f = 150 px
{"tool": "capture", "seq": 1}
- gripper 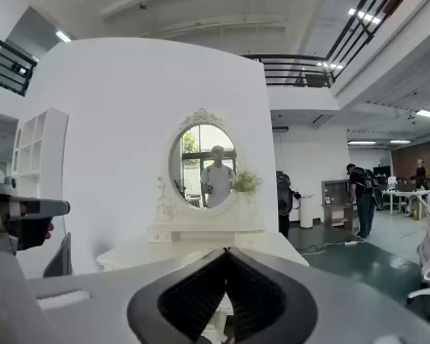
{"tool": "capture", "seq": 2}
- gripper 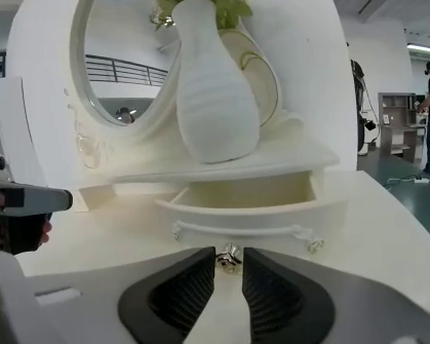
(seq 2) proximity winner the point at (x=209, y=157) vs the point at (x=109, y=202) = The point at (x=209, y=157)
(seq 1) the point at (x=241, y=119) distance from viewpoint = 110.6 cm
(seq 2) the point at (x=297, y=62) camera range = 21.5 cm
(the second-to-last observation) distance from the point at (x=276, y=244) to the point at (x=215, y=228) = 40.7 cm
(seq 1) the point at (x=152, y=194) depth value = 115.4 cm
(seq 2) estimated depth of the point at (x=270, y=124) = 26.7 cm
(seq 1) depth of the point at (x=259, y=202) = 105.5 cm
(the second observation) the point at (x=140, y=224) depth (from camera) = 31.6 cm
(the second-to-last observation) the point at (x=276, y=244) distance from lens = 82.2 cm
